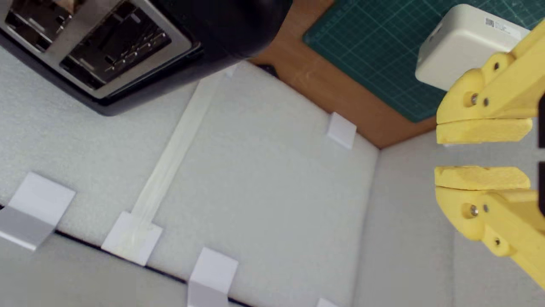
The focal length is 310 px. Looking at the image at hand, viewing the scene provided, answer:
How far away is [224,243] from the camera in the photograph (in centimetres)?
57.9

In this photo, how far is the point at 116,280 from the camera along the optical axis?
450 millimetres

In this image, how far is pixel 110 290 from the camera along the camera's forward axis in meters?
0.428

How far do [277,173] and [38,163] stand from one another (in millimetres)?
423

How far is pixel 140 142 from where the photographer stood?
55.3cm

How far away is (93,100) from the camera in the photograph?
0.441m

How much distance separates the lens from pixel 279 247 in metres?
0.630

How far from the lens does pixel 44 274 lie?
0.393m

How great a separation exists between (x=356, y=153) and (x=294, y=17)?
367 millimetres

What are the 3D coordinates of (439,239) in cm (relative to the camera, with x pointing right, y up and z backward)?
(31.4, -14.0, -56.7)

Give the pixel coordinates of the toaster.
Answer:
(107,47)

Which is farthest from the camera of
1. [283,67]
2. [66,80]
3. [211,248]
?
[283,67]

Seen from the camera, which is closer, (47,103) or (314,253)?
(47,103)

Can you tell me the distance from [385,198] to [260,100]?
36.6 cm

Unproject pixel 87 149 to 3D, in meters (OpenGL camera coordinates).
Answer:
(-0.284, 0.019, -0.511)

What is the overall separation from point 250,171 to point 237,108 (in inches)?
5.60

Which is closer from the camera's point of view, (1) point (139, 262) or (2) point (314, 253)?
(1) point (139, 262)

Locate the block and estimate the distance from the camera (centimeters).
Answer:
(460, 42), 45.8 centimeters

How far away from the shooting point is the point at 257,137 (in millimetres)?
679
